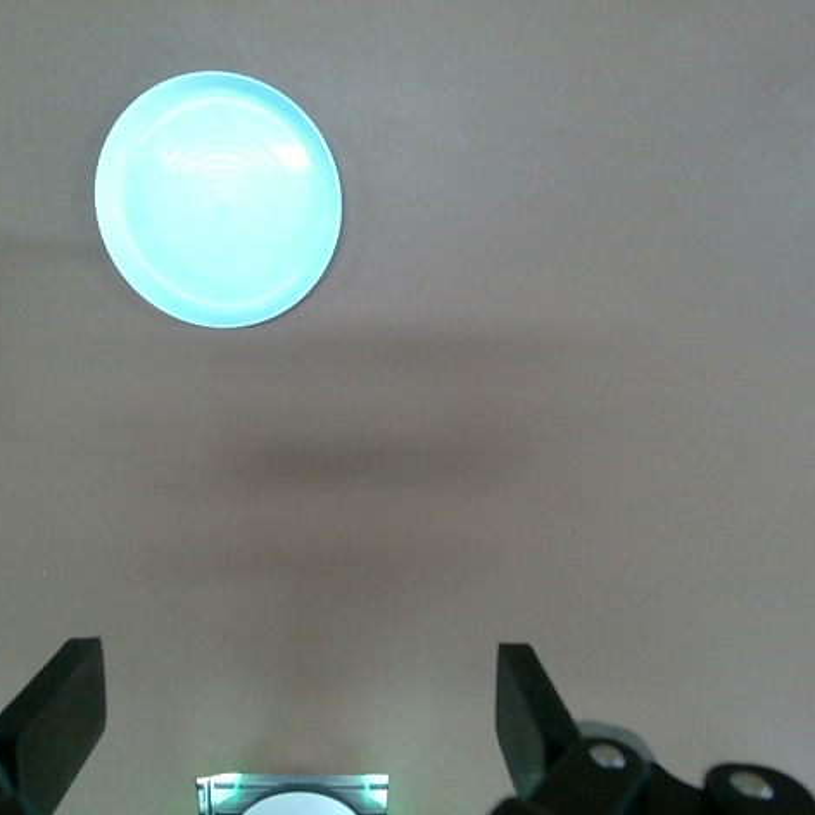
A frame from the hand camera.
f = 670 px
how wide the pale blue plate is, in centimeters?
19.1
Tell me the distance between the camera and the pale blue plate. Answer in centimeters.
52.1
